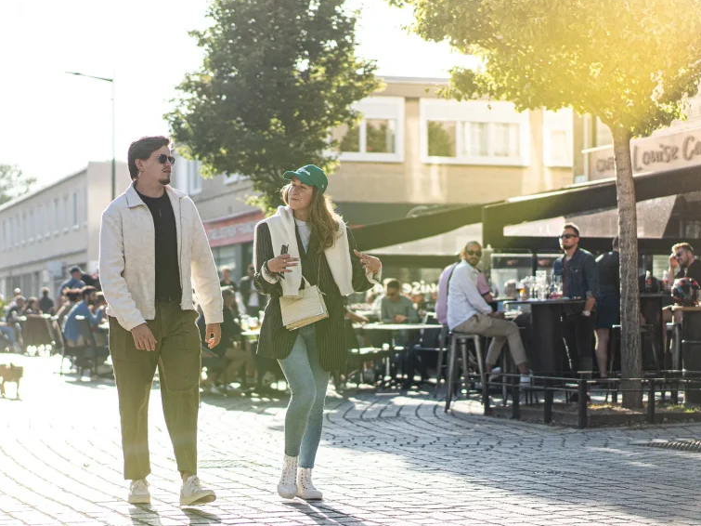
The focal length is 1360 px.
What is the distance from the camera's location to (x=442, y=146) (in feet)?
144

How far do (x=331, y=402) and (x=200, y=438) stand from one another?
166 inches

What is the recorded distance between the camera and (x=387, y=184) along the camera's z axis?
140 feet

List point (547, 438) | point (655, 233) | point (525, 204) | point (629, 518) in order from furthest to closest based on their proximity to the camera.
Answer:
point (655, 233), point (525, 204), point (547, 438), point (629, 518)

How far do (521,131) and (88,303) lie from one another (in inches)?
911

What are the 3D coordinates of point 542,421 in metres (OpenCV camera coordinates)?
(1.73, 1.43, 12.36)

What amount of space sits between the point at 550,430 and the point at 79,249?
2069 inches

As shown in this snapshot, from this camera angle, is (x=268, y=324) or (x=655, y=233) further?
(x=655, y=233)

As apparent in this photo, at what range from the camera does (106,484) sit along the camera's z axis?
26.2 feet

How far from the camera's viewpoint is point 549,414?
477 inches

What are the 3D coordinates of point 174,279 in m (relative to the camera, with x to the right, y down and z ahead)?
(-0.91, 0.08, 6.98)

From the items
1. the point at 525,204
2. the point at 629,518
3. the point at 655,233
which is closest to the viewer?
the point at 629,518

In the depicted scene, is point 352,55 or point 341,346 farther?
point 352,55

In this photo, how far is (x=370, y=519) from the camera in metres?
6.62

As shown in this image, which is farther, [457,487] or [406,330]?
[406,330]

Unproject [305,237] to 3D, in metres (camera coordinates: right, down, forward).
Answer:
(-0.24, -0.14, 7.29)

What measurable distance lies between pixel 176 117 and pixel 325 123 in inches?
139

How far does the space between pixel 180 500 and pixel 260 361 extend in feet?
29.1

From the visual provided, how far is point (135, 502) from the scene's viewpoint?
703 cm

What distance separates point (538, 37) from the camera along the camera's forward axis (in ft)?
41.7

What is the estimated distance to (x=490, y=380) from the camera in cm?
1378

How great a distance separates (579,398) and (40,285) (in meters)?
66.3

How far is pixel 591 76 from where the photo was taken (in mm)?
13132
